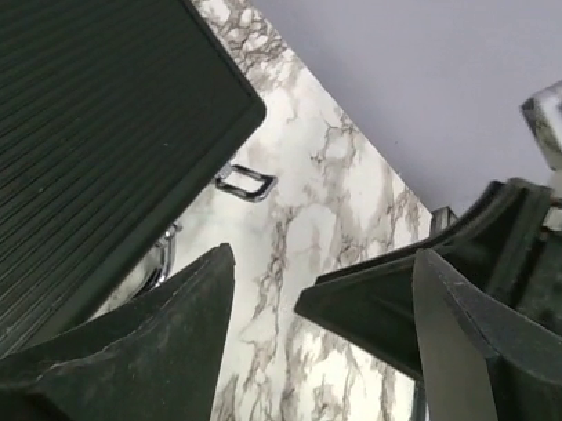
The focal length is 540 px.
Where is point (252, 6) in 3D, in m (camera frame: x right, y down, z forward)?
(-0.025, -0.182, 0.481)

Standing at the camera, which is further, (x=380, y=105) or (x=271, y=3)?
(x=380, y=105)

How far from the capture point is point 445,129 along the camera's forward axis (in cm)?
56.4

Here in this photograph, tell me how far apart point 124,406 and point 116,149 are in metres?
0.19

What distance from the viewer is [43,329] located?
0.700ft

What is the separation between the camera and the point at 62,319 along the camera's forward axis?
22.0cm

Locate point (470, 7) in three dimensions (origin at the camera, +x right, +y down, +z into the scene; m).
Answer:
(0.166, -0.179, 0.454)

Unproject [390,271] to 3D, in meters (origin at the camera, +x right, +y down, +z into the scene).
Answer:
(0.051, 0.028, 0.247)

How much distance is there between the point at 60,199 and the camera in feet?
0.76

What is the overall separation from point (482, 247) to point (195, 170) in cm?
15.2

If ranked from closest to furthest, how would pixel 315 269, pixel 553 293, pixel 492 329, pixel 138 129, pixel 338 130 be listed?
pixel 492 329
pixel 553 293
pixel 138 129
pixel 315 269
pixel 338 130

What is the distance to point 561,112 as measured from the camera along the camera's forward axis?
0.23 metres

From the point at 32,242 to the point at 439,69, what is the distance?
0.41 meters

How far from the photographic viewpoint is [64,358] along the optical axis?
0.08 metres

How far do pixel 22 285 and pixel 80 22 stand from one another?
0.13 m

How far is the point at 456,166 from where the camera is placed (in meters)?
0.60

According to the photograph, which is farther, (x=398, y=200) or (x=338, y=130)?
(x=398, y=200)

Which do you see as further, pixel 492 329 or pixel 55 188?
pixel 55 188

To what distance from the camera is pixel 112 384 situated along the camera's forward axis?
2.99 inches

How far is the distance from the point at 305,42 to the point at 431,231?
27.2 cm

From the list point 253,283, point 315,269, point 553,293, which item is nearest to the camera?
point 553,293

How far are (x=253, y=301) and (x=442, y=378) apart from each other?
0.29 m

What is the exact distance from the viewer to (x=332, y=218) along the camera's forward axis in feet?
1.58
